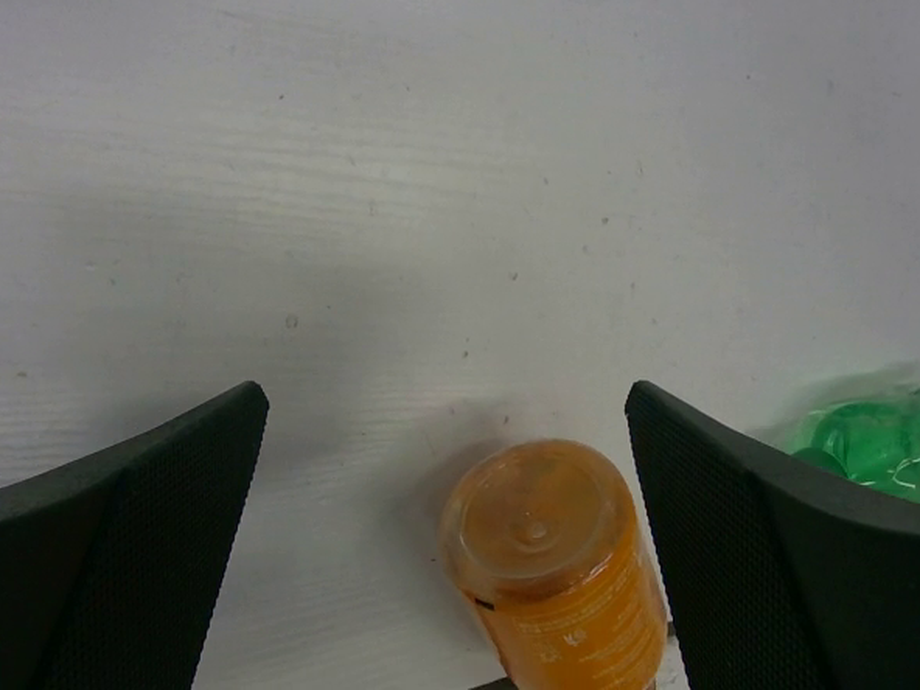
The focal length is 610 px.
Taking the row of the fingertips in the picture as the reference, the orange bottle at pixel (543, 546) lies below it.
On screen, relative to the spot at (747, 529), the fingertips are higher.
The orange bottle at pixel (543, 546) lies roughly 0.062 meters from the fingertips.
